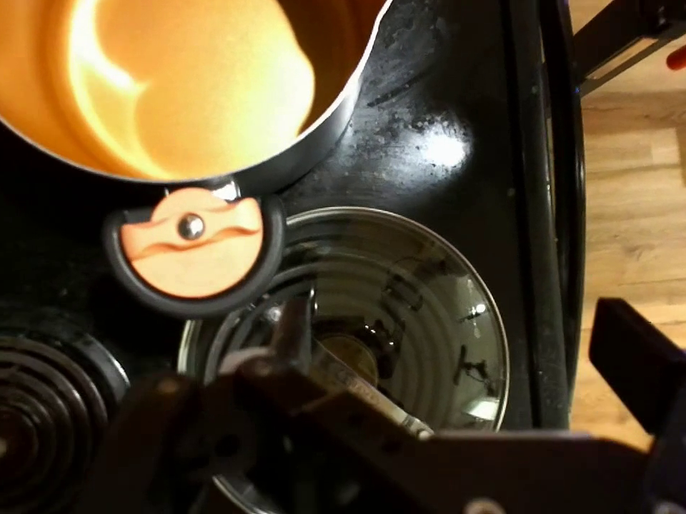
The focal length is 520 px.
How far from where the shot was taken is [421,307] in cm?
38.9

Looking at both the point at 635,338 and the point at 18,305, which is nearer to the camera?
the point at 635,338

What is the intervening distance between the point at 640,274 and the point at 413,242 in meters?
1.237

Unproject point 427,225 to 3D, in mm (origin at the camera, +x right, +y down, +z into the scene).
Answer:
(65, -24, 399)

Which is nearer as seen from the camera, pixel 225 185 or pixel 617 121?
pixel 225 185

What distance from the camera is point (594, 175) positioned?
53.61 inches

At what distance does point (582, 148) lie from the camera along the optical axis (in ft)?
1.548

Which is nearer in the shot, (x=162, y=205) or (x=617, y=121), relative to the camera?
(x=162, y=205)

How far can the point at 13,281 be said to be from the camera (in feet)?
1.244

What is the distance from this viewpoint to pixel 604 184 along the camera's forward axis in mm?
1365

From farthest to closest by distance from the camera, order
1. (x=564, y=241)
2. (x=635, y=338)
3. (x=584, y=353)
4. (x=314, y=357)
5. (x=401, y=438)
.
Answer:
1. (x=584, y=353)
2. (x=564, y=241)
3. (x=314, y=357)
4. (x=635, y=338)
5. (x=401, y=438)

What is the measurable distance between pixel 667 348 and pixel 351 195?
0.943 ft

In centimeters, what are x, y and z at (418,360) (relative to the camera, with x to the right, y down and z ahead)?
(5.6, 7.7, 38.8)

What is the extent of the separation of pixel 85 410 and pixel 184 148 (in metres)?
0.199

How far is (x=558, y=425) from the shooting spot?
395 millimetres

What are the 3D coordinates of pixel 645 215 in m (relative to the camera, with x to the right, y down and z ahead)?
(0.801, -0.109, 1.377)

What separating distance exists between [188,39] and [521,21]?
253 millimetres

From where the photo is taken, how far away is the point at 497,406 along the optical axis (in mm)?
384

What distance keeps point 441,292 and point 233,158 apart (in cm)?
18.4

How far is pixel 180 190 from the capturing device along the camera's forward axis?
0.245 meters

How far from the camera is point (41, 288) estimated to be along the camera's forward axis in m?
0.380

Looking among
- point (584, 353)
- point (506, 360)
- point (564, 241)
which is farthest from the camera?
point (584, 353)

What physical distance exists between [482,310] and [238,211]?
0.713 ft
